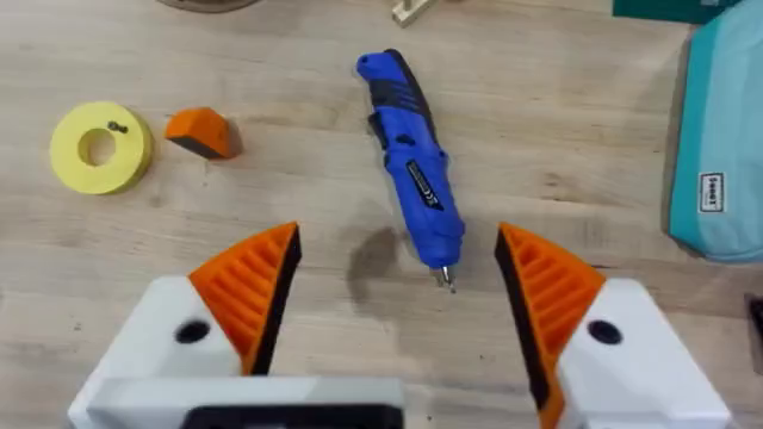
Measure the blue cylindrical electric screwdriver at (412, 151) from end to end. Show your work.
Actual size ≈ 19.8 cm
Edge pixels: (377, 54), (454, 264)
Apparent size = √((454 − 377)² + (264 − 54)²) = 224 px
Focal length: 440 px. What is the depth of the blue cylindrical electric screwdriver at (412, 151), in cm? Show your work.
Distance from the camera = focal length × actual size ÷ apparent size = 440 × 19.8 ÷ 224 = 38.9 cm
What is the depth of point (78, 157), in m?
0.407
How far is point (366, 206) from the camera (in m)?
0.413
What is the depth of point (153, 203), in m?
0.417
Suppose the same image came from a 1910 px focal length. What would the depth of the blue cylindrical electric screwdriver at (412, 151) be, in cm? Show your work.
Distance from the camera = focal length × actual size ÷ apparent size = 1910 × 19.8 ÷ 224 = 168.8 cm
